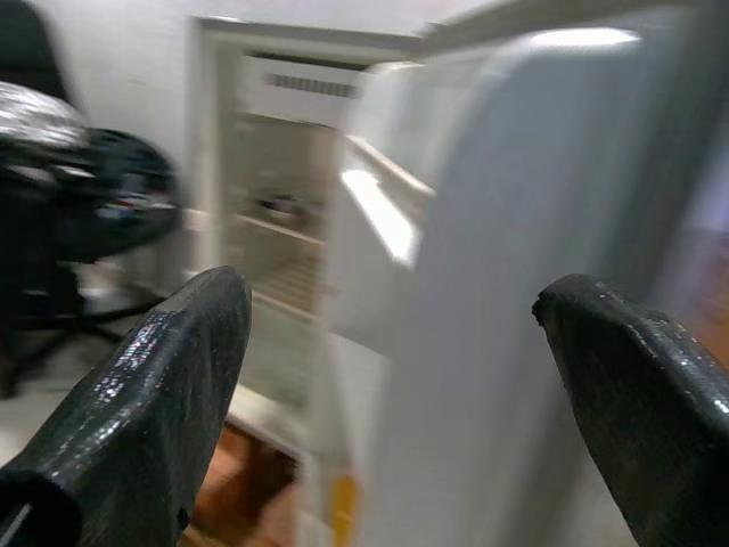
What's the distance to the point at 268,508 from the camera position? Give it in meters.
It's 1.040 meters away.
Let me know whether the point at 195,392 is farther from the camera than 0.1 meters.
no
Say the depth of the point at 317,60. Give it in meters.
Estimated at 0.727 meters.
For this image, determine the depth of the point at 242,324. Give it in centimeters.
Its depth is about 9.7 centimeters.
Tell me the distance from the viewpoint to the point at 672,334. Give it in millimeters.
Approximately 70 millimeters.
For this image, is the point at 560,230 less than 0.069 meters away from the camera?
no
